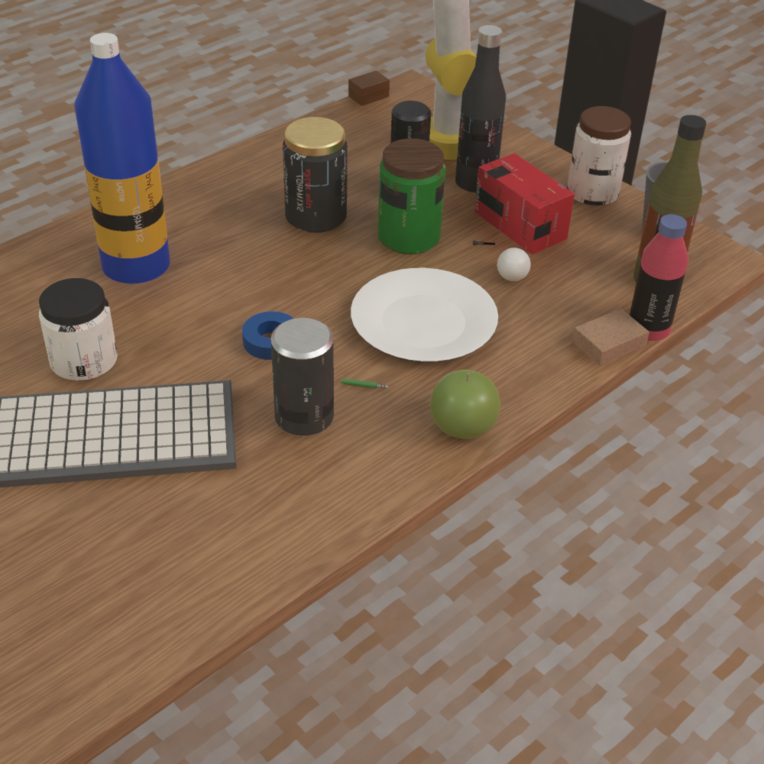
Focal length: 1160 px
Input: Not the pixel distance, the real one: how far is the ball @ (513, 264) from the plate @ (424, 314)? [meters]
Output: 0.13 m
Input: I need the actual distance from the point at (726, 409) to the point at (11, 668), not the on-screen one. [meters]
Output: 1.83 m
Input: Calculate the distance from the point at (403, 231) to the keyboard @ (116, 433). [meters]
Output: 0.48 m
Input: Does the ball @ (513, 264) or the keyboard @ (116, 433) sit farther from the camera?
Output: The ball
